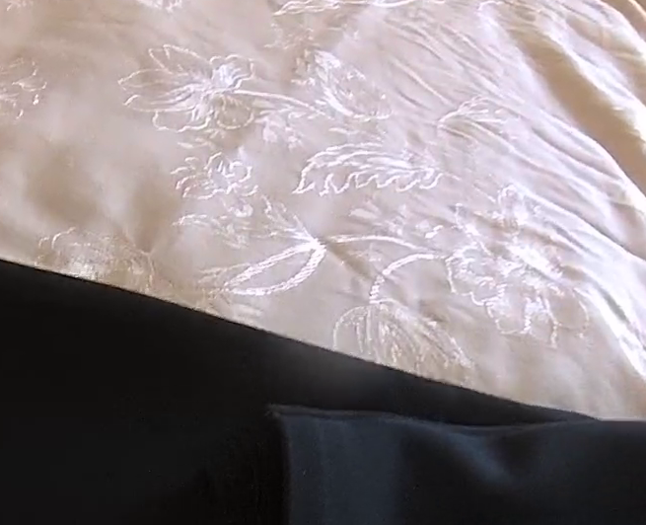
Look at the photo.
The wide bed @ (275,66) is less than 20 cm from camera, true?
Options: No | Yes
No
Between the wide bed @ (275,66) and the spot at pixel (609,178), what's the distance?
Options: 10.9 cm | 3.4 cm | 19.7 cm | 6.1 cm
19.7 cm
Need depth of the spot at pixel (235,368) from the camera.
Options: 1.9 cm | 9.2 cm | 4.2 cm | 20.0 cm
20.0 cm
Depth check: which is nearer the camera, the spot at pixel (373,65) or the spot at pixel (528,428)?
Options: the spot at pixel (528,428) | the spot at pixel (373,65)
the spot at pixel (528,428)
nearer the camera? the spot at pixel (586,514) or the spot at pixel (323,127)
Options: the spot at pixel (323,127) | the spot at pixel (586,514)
the spot at pixel (586,514)
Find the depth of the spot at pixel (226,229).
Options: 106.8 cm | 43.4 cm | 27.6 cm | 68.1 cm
27.6 cm
